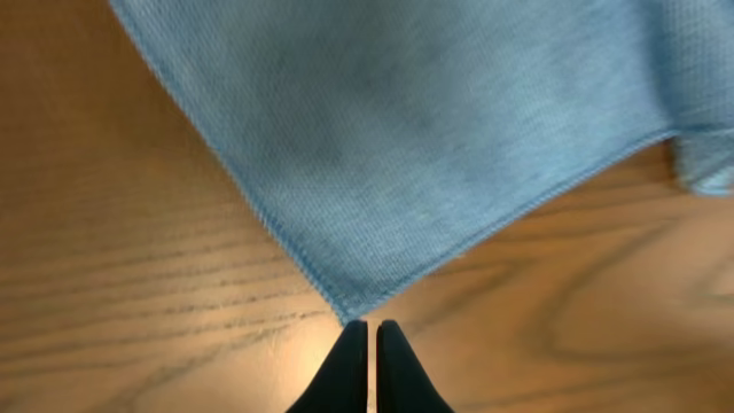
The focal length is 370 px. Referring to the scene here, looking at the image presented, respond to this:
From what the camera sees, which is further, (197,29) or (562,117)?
(562,117)

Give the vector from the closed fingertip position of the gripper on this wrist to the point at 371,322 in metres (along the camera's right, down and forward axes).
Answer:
(0.001, 0.018, 0.071)

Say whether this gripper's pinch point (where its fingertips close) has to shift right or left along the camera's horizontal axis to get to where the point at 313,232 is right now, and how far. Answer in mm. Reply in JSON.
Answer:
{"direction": "left", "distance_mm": 21}

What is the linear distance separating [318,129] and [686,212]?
0.19 meters

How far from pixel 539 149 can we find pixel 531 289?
68 millimetres

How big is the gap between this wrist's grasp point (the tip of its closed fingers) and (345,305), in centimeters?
6.0

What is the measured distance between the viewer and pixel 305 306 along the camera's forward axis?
0.16 m

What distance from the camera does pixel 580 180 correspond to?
0.17 meters

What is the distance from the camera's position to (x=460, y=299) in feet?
0.56

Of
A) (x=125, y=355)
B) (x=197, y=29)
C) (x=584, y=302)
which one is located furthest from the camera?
(x=584, y=302)

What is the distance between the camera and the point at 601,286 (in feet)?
0.61

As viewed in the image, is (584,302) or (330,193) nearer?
(330,193)

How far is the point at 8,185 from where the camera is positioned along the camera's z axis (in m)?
0.13

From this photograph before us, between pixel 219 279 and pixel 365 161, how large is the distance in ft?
0.25

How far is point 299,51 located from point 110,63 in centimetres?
6.5

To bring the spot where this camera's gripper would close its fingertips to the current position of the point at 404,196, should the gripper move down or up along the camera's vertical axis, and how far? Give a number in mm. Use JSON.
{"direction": "up", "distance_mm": 38}

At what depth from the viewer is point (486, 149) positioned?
0.15m

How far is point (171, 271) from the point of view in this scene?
5.73 inches

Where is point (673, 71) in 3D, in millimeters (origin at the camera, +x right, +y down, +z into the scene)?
(130, -58, 158)

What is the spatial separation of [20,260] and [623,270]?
0.26 metres

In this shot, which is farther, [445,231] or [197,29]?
[445,231]

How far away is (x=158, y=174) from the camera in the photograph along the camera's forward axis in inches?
5.43

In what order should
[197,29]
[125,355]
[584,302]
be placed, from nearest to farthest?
[197,29] → [125,355] → [584,302]

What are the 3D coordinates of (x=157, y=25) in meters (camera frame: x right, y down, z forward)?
(-0.071, -0.061, 0.124)

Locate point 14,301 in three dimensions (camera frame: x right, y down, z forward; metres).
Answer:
(-0.132, 0.035, 0.137)

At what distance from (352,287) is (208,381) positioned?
7.4 centimetres

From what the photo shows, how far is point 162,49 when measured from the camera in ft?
0.41
